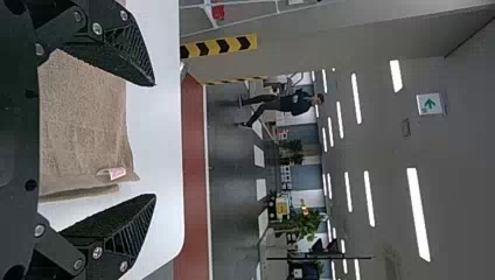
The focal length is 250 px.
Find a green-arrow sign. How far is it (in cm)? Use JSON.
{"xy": [429, 104], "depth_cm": 272.4}
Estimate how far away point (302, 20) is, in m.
2.118
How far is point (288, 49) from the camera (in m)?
2.330
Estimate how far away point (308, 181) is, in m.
11.866
